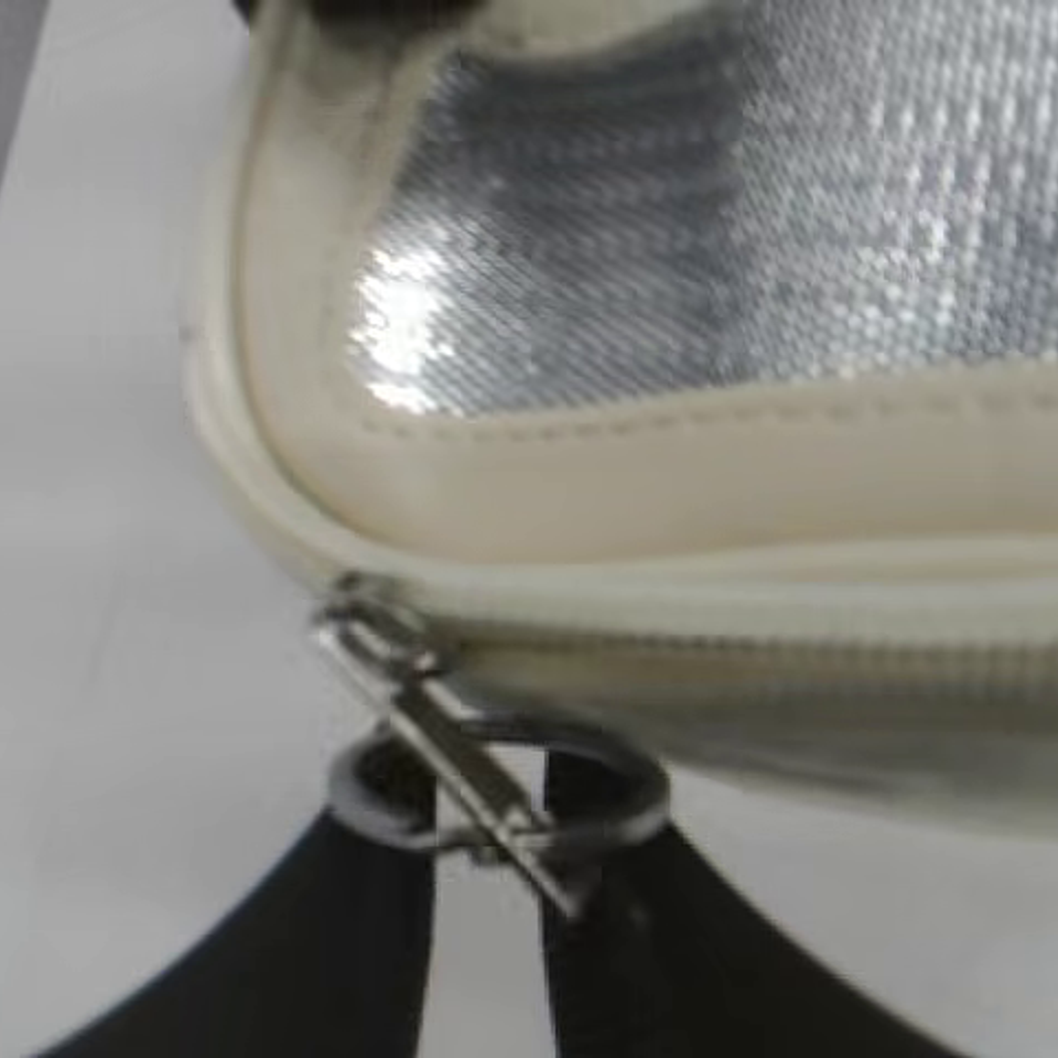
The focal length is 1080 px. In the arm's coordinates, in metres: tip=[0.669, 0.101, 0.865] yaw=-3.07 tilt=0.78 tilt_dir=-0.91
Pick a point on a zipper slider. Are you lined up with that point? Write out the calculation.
Zipper slider: pixel (378, 635)
Spot straight below the gripper: (741, 803)
Offset right in the image ~ 0.008 m (measured parallel to the ground, though from here the point appears left of the landing spot)
Offset up in the image ~ 0.014 m
Image right, in the arm's axes = (cos(yaw), sin(yaw)) = (cos(-3.07), sin(-3.07)) = (-0.997, -0.072)
Image up, in the arm's axes = (-sin(yaw), cos(yaw)) = (0.072, -0.997)
Move = offset right * image right + offset up * image up = 0.008 * (-0.997, -0.072) + 0.014 * (0.072, -0.997) = (-0.007, -0.015) m
New position = tip + move = (0.669, 0.101) + (-0.007, -0.015) = (0.662, 0.086) m
Length of the move = sqrt((-0.007)**2 + (-0.015)**2) = 0.017 m
Lined up (within 0.02 m)? 0.017 < 0.02, so yes
